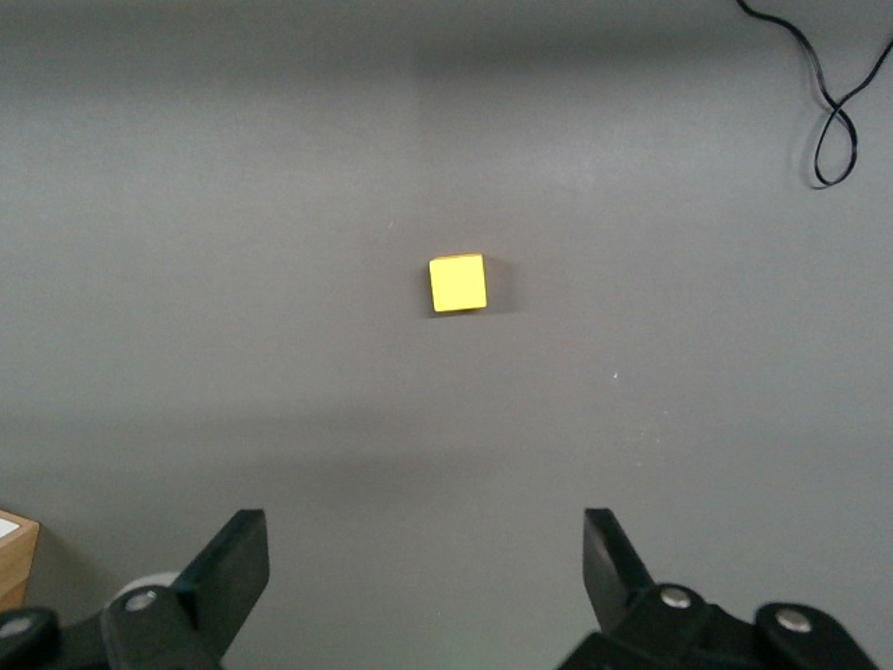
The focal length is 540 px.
### I'd like to know the width of the block @ 456,275. In cm, please.
approx. 5.1 centimetres

### What's the z-distance of the block @ 456,275 from the camera (cm)?
approx. 51.7 centimetres

